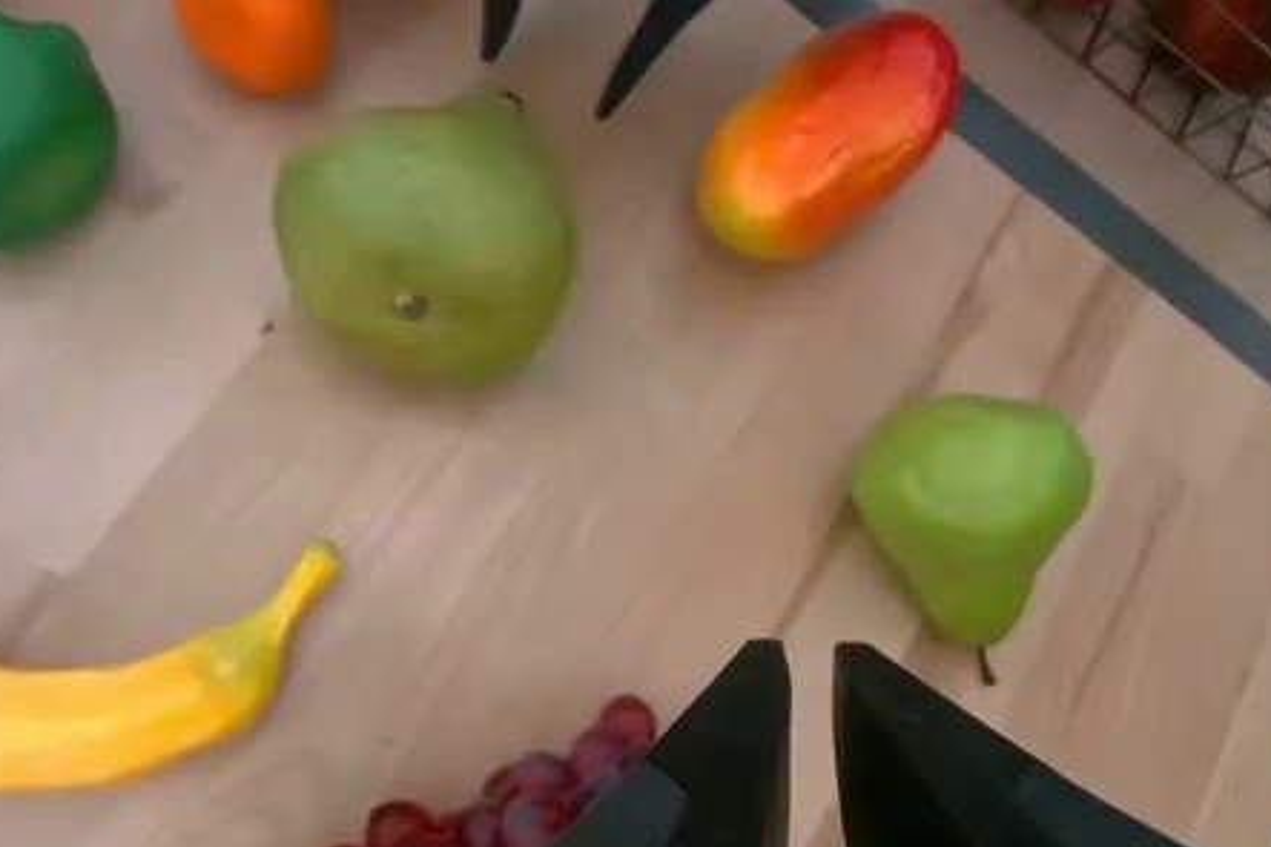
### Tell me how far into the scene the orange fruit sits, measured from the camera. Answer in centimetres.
It's about 26.5 cm away.

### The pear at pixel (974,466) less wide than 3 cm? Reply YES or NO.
NO.

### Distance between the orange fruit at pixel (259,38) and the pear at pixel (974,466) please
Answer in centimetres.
About 24.2 cm apart.

